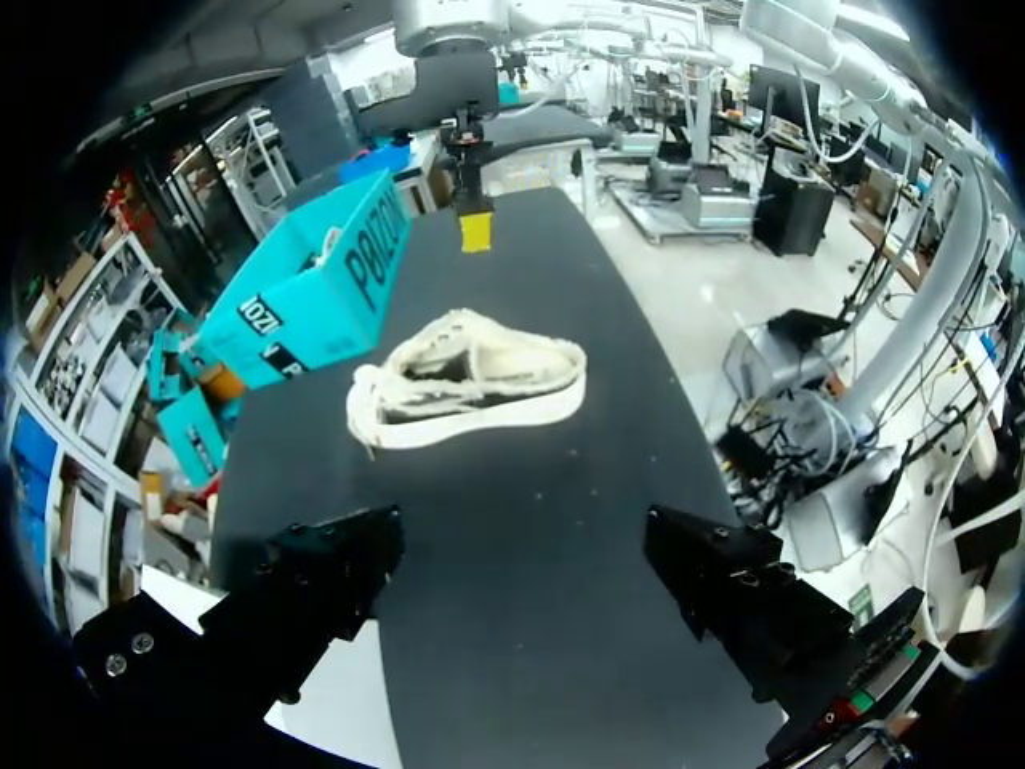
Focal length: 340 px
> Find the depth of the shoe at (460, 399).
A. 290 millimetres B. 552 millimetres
A
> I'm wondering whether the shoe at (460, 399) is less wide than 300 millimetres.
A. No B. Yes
B
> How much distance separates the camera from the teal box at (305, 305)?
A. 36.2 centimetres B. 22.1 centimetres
A
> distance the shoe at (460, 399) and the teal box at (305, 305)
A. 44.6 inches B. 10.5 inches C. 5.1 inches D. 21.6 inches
B
